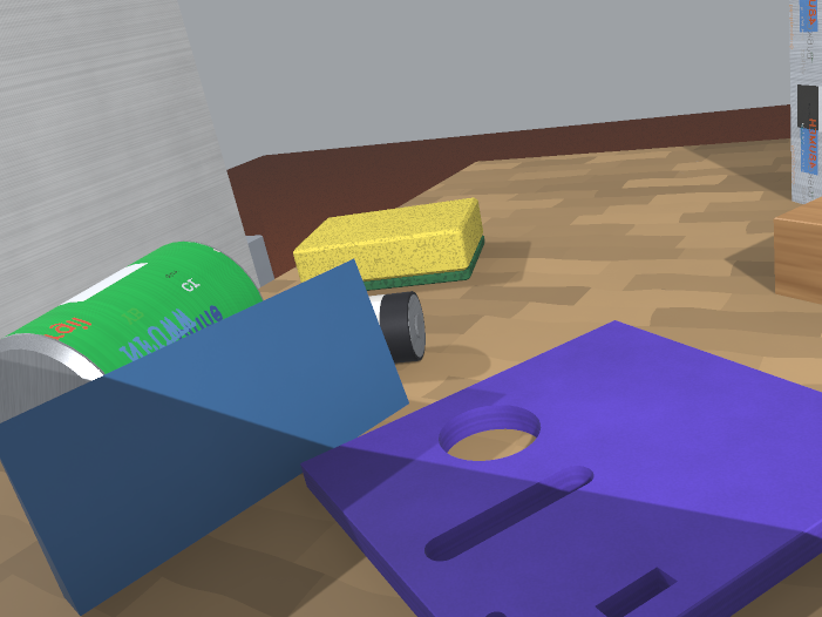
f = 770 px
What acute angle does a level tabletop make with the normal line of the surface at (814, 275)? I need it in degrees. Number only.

0

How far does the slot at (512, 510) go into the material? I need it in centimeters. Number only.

0.7

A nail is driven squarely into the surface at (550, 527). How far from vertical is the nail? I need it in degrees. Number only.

0

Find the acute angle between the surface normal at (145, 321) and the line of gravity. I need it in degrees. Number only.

48

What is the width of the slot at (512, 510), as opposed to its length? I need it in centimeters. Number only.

1.1

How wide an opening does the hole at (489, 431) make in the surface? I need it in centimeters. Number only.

3.7

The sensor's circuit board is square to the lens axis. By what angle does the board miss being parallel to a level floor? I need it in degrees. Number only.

69

